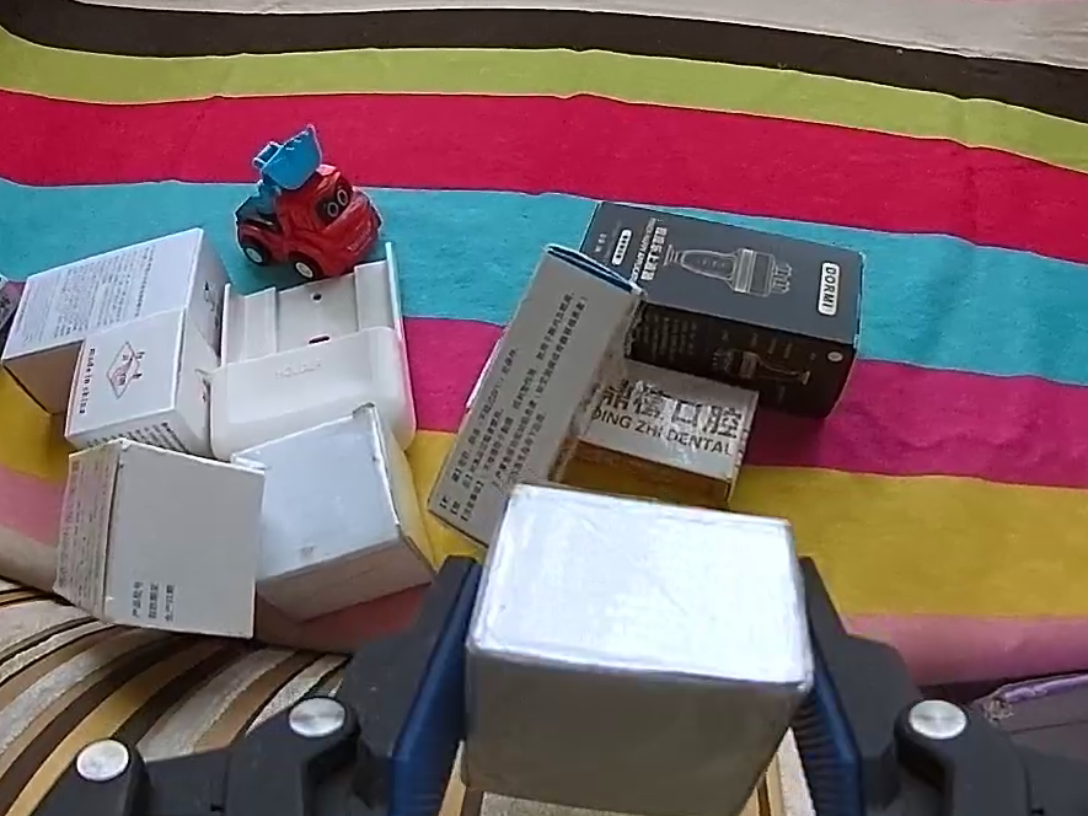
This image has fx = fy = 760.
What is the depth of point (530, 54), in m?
0.352
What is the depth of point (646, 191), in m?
0.293
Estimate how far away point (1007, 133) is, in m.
0.327
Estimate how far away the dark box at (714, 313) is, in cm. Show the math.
Real size ≈ 4.6 cm
Edge pixels: (701, 375), (734, 225)
Size in pixels = √((734 − 701)² + (375 − 225)²) = 154 px
Distance from the camera = focal length × real size ÷ size in pixels = 760 × 4.6 ÷ 154 = 22.7 cm
